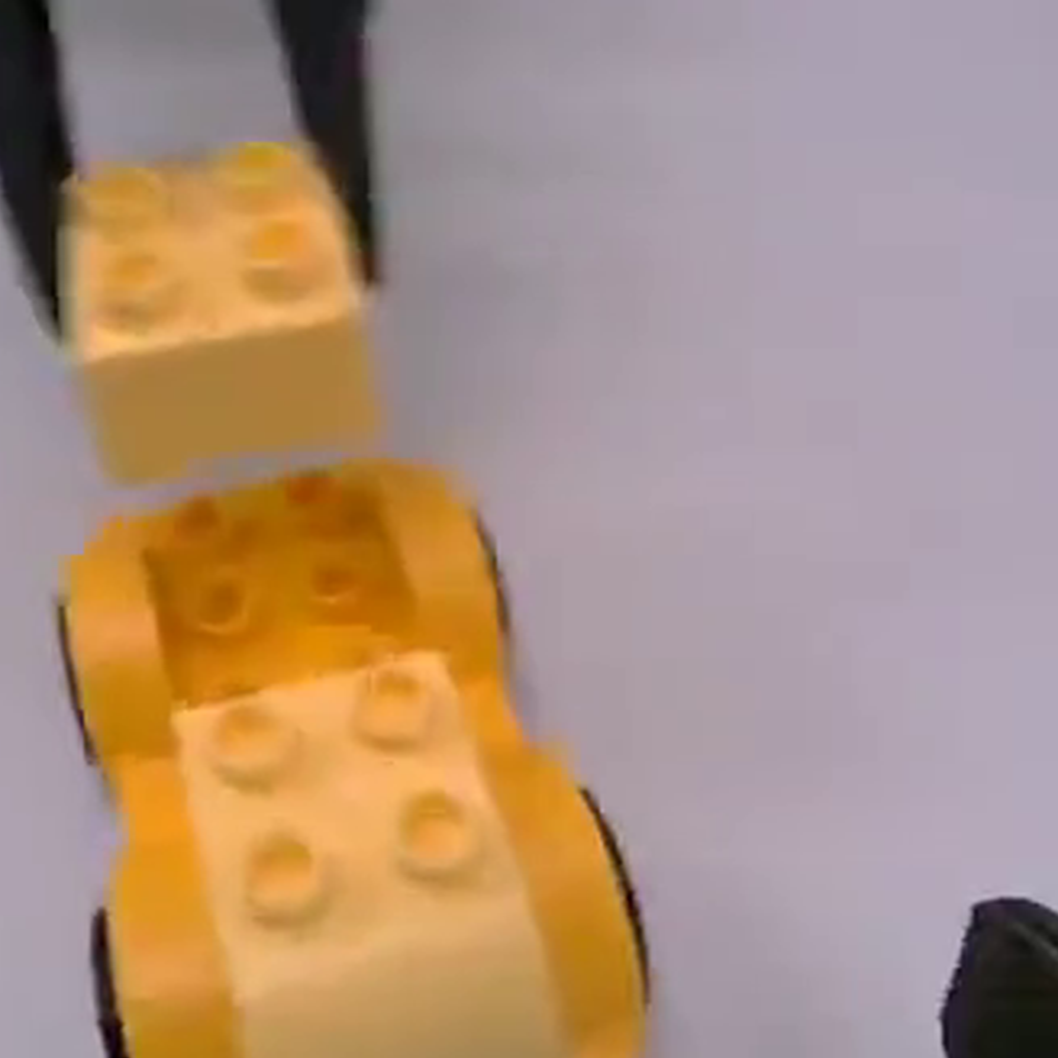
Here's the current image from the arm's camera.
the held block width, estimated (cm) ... 3
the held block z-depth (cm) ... 14
